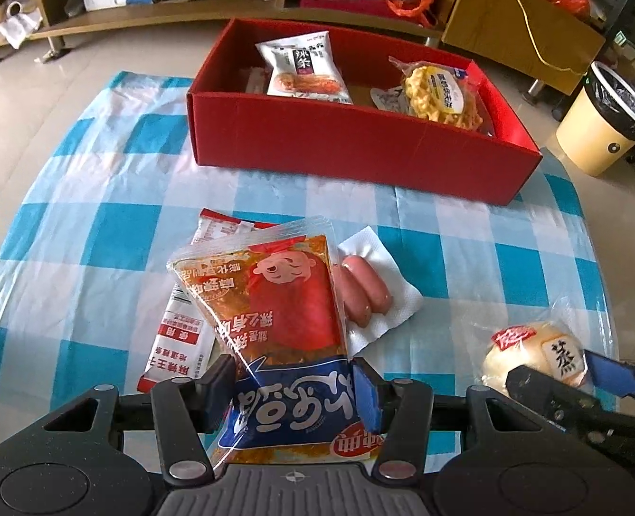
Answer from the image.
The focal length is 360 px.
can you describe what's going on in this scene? a black gripper is reaching over a table with a blue and white checkered cover, with a colorful snack bag between its jaws. other packaged snacks are lying around, and a red open box at the back holds a couple more. behind the table there's a tiled floor and a bin.
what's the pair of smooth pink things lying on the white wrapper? they look like two small sausages.
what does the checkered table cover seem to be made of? thin plastic or fabric
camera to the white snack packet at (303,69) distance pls 263 millimeters
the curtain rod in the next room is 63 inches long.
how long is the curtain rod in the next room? the curtain rod is 63 inches long.
